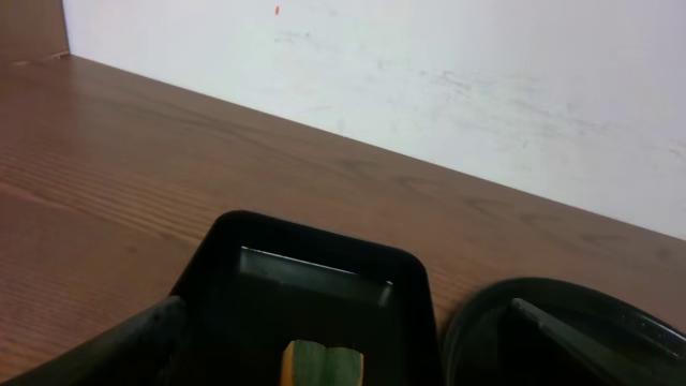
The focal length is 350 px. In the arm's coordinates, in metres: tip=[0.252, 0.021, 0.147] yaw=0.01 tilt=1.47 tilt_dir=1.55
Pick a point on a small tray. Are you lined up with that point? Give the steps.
Small tray: pixel (311, 302)
Going straight down, the gripper lands: below the image
Error right in the image ≈ 0.014 m
Error up in the image ≈ 0.140 m
Image right, in the arm's axes = (cos(yaw), sin(yaw)) = (cos(0.01), sin(0.01)) = (1.000, 0.010)
Image up, in the arm's axes = (-sin(yaw), cos(yaw)) = (-0.010, 1.000)
Move = error right × image right + error up × image up = 0.014 × (1.000, 0.010) + 0.140 × (-0.010, 1.000) = (0.013, 0.140) m
New position = tip + move = (0.252, 0.021) + (0.013, 0.140) = (0.265, 0.161) m
Length of the move = √(0.013² + 0.140²) = 0.141 m
Lined up (within 0.02 m)? 0.141 ≥ 0.02, so no
